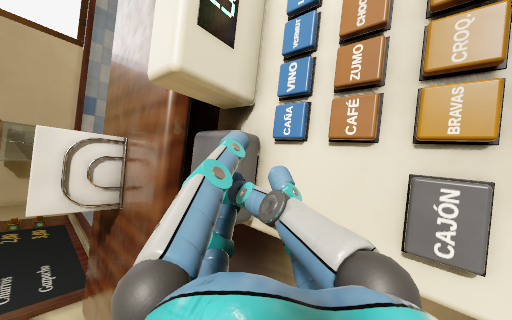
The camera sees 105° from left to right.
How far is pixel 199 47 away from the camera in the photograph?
20.6 cm

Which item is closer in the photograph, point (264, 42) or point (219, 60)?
point (219, 60)

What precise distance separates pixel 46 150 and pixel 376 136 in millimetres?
480

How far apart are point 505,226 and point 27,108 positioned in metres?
2.222

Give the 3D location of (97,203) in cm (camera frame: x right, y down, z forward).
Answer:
(-30.2, 8.3, 37.8)

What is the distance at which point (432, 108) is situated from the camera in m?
0.149

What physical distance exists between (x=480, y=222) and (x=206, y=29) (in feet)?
0.914

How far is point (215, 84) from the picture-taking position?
0.743 ft

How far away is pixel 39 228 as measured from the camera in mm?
1030

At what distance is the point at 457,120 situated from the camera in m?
0.140

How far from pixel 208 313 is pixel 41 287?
0.977 metres

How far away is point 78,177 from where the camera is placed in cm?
35.8

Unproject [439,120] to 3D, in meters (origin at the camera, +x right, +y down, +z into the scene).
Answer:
(0.135, -0.029, 0.146)

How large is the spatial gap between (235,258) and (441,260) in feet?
1.382

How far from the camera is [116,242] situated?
1.339 feet

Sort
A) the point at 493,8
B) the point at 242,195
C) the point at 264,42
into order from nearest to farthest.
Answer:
the point at 242,195 → the point at 493,8 → the point at 264,42

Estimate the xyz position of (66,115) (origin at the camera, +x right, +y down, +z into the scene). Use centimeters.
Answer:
(-148.4, -34.9, 155.0)

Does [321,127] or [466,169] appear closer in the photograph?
[466,169]

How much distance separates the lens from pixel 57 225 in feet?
3.576

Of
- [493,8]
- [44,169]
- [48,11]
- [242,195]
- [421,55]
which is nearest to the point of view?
[242,195]

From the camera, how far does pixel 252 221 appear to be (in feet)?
0.885

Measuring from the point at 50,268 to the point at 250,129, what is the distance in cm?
96.7

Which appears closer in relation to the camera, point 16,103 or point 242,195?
point 242,195
